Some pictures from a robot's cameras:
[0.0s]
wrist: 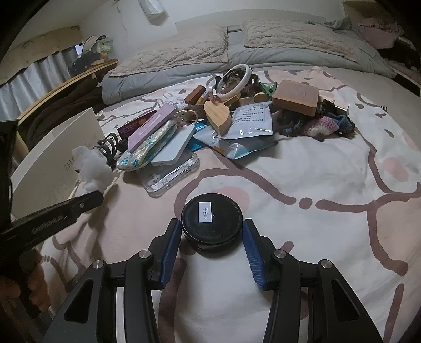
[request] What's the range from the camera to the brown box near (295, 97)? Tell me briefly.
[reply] I'd estimate 0.176 metres.
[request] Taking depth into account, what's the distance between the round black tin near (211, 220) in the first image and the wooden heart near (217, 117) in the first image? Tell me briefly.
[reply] roughly 0.138 metres
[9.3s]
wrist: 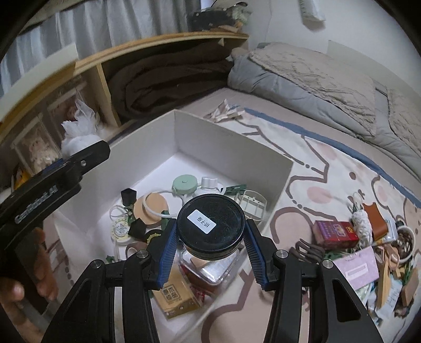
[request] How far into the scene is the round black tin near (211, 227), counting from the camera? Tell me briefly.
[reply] 0.106 metres.
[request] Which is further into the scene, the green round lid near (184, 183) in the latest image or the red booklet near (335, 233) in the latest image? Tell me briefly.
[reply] The green round lid is further.
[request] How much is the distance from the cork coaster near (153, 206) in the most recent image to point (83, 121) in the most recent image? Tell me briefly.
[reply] Roughly 0.189 metres.
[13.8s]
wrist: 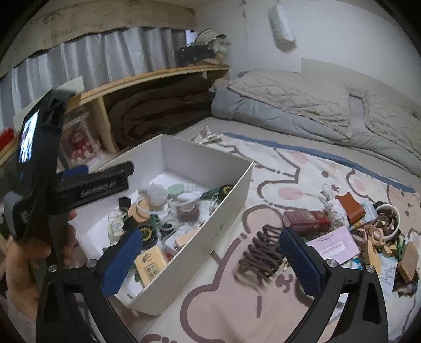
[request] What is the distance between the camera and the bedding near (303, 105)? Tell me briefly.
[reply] It's 0.643 metres away.
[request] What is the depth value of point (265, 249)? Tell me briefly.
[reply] I'd say 0.230 metres.
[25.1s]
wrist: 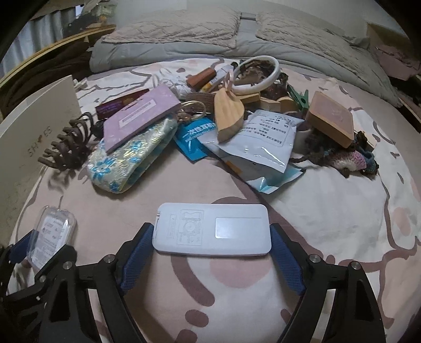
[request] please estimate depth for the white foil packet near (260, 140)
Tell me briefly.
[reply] The white foil packet near (260, 140) sits about 0.134 metres away.
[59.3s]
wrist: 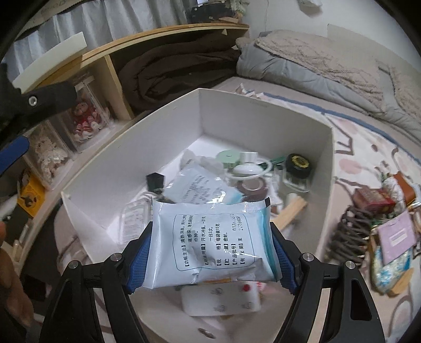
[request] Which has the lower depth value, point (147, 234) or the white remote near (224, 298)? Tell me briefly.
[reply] The nearer one is point (147, 234).
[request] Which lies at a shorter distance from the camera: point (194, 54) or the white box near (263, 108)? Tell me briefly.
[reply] The white box near (263, 108) is nearer the lens.
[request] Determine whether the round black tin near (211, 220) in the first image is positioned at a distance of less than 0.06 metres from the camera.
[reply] nope
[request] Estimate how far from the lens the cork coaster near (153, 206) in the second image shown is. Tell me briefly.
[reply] 0.276 metres.
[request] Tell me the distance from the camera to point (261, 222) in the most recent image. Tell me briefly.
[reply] Roughly 0.100 metres.
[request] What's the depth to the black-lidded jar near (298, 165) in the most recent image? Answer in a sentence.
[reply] The camera is 0.240 metres from the black-lidded jar near (298, 165) in the most recent image.
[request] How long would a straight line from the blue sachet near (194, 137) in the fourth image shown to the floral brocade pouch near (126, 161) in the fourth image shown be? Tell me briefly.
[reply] Just about 0.073 metres.
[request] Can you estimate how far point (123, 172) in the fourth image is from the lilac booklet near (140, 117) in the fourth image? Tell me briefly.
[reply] They're about 0.065 metres apart.
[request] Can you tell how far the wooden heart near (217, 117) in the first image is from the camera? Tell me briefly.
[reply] The depth is 0.199 metres.
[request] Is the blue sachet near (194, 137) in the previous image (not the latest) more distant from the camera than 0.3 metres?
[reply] nope
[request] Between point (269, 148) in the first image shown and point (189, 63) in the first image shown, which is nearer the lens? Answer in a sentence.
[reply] Point (269, 148) in the first image shown is closer to the camera.
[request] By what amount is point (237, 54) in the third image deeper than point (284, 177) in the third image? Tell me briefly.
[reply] by 0.536 metres
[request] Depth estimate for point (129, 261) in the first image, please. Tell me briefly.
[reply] I'd say 0.069 metres.
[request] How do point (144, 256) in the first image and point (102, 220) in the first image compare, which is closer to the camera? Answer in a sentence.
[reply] It looks like point (144, 256) in the first image is nearer.
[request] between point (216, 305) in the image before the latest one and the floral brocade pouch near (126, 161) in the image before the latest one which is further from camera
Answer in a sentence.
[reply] The more distant is the floral brocade pouch near (126, 161) in the image before the latest one.
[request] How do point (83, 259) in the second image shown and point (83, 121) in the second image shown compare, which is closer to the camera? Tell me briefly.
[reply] Pretty sure it's point (83, 121) in the second image shown.
